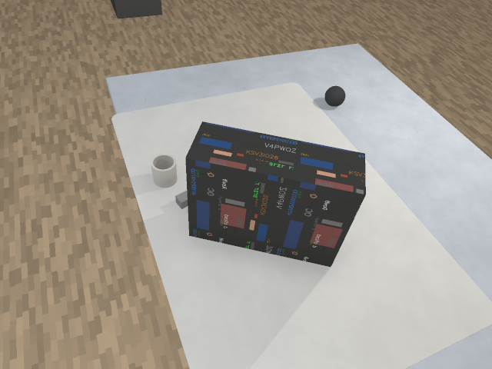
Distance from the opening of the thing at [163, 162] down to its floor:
36 mm
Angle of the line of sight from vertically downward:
43°
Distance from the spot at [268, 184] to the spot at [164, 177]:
220 mm
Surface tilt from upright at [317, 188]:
2°
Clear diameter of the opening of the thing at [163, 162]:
32 mm
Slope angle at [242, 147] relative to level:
0°
